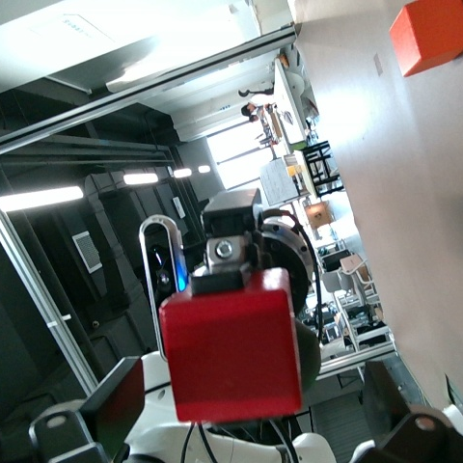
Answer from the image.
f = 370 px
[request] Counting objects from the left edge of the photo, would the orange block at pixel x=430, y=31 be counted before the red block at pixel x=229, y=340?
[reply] no
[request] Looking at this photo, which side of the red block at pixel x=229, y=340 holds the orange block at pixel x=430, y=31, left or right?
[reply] right
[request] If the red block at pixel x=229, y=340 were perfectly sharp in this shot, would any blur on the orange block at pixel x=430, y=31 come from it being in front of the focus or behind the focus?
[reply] behind the focus
